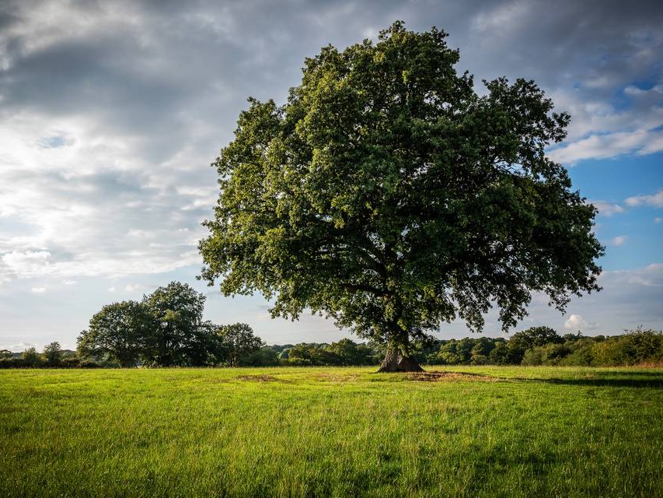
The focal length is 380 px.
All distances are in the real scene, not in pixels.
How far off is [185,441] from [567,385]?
19.4 m

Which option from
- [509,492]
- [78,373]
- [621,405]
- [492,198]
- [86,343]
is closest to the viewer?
[509,492]

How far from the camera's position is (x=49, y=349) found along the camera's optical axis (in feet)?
203

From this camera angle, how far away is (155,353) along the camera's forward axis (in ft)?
229

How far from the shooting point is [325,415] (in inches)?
433

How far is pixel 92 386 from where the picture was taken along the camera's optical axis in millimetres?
18817

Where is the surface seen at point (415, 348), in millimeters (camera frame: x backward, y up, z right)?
(-30675, -7892, 6670)

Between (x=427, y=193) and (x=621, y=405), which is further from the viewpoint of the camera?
(x=427, y=193)

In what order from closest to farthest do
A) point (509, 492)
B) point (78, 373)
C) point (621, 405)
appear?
point (509, 492) < point (621, 405) < point (78, 373)

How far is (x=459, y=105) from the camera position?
24603 millimetres

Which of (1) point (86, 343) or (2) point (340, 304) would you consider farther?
(1) point (86, 343)

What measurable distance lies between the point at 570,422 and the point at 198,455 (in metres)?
9.85

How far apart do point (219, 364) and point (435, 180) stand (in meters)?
65.7

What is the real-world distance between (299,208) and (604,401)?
16.7 m

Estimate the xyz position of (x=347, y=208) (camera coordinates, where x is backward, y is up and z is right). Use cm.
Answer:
(-2114, 227, 88)

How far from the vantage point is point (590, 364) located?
2331 inches

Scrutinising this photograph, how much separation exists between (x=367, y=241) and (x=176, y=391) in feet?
50.9

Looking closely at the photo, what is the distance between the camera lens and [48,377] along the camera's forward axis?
2340 centimetres

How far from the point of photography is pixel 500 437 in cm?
894

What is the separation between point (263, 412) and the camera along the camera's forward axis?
11764mm

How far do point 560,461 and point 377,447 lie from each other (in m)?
3.44

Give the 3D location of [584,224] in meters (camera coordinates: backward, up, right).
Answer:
(-25.39, 1.61, 16.41)

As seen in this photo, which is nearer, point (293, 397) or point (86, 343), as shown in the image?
point (293, 397)
